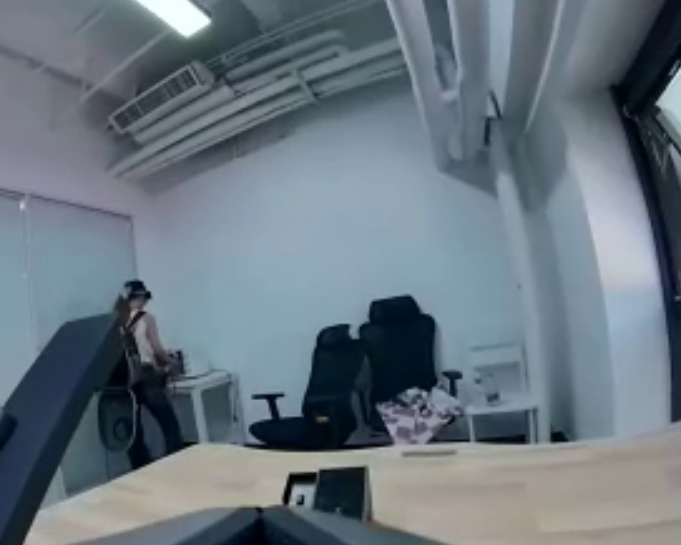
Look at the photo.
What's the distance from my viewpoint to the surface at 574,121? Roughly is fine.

Around 148 centimetres.

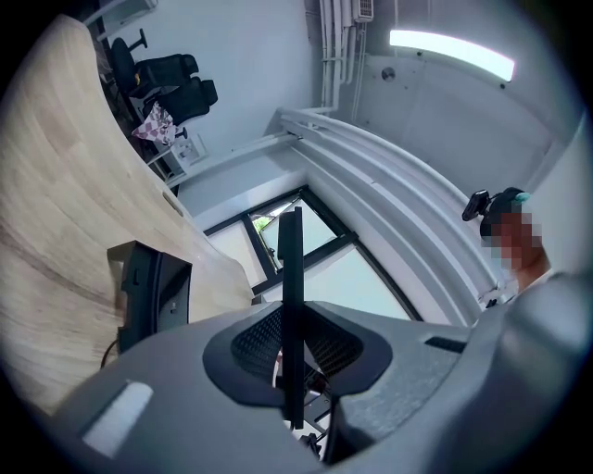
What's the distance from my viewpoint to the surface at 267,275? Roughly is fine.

Around 123 centimetres.

